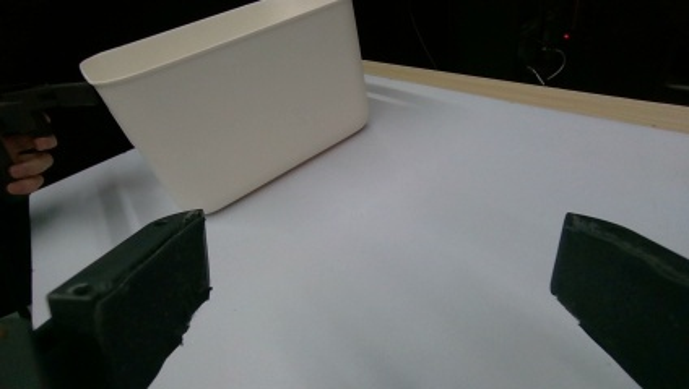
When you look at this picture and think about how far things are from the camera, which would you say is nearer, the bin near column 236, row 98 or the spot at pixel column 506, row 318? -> spot at pixel column 506, row 318
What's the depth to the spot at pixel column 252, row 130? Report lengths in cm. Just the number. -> 33.1
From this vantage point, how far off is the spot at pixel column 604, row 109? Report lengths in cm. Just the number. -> 38.3
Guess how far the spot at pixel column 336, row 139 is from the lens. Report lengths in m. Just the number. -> 0.400
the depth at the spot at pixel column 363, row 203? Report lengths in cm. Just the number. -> 31.9
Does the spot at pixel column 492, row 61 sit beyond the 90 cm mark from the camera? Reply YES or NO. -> YES
